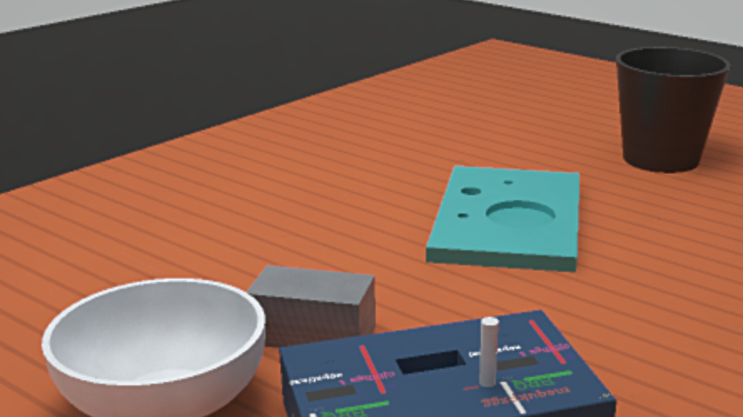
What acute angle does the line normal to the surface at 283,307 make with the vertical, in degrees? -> 90°
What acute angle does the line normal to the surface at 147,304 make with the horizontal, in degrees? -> 10°
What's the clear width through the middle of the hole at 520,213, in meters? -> 0.05 metres
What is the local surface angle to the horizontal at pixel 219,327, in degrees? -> 60°
